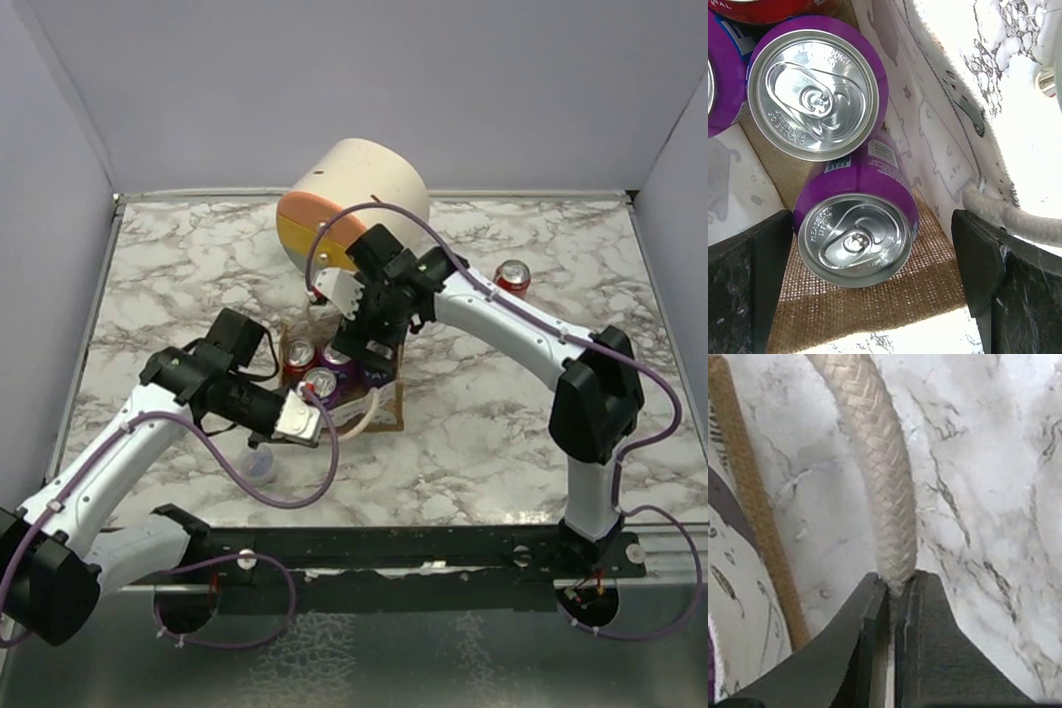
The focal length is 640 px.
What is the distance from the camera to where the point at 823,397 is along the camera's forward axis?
0.311 m

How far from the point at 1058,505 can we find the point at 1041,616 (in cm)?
5.1

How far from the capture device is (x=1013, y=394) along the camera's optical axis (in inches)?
11.56

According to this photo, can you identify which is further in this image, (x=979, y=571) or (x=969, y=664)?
(x=979, y=571)

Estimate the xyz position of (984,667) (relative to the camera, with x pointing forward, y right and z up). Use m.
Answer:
(0.090, 0.014, -0.019)

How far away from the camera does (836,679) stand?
8.6cm

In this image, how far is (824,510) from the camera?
307mm

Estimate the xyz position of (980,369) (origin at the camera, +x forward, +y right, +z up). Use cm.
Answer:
(29.7, 4.5, 7.6)

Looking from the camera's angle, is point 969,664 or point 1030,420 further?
point 1030,420

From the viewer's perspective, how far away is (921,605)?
120mm

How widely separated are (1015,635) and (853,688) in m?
0.215

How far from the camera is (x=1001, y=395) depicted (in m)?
0.295

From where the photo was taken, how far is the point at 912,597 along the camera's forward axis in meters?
0.125

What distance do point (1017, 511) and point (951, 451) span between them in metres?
0.041

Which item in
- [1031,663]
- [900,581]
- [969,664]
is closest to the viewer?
[969,664]

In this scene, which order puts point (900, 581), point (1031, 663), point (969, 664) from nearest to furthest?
point (969, 664) < point (900, 581) < point (1031, 663)

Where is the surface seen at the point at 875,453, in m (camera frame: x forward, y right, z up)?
(0.120, -0.002, 0.015)

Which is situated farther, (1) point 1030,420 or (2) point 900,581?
(1) point 1030,420

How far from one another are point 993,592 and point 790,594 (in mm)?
93

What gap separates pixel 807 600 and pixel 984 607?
83 mm

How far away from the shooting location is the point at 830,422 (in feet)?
1.016

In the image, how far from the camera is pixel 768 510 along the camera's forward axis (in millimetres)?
309

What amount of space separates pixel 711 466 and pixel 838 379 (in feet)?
0.552
